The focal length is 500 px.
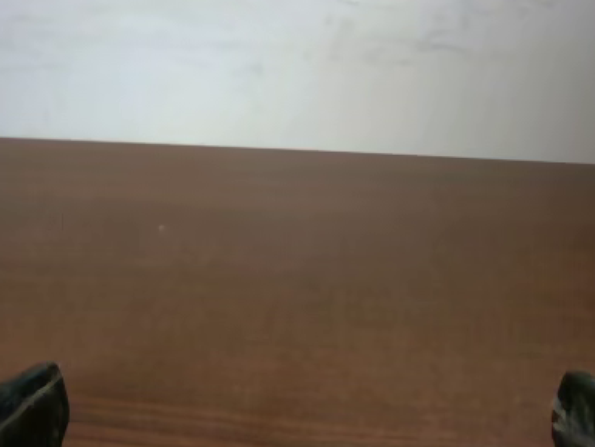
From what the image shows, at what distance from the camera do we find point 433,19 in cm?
53.5

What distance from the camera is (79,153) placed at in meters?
0.609

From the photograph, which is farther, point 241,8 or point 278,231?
point 241,8

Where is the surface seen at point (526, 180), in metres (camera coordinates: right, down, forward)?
(0.262, -0.050, 0.564)

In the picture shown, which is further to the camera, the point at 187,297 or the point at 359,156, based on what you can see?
the point at 359,156

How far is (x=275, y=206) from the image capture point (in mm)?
506

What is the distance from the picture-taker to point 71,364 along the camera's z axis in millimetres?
325

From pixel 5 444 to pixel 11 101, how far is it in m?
0.653

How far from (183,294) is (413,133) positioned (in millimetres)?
355

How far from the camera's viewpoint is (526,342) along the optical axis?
0.344 m

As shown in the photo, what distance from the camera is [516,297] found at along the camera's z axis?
1.267 ft

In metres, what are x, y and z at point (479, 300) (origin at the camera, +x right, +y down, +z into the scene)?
(0.140, 0.059, 0.382)

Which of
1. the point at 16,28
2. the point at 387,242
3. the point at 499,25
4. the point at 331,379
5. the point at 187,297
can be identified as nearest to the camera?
the point at 331,379

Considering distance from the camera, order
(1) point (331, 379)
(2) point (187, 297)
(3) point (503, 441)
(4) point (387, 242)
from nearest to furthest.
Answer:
1. (3) point (503, 441)
2. (1) point (331, 379)
3. (2) point (187, 297)
4. (4) point (387, 242)

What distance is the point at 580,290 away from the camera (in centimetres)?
39.4

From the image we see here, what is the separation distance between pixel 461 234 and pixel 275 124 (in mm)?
267

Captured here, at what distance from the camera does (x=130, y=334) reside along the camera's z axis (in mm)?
348

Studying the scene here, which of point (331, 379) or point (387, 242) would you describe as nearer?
point (331, 379)

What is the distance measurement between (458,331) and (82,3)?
0.517 meters

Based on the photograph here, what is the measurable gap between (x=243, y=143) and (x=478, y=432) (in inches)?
17.43

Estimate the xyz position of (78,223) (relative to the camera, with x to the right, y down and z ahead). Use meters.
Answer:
(-0.204, 0.000, 0.472)

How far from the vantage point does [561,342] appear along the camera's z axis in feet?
1.131

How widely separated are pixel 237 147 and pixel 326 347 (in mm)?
354
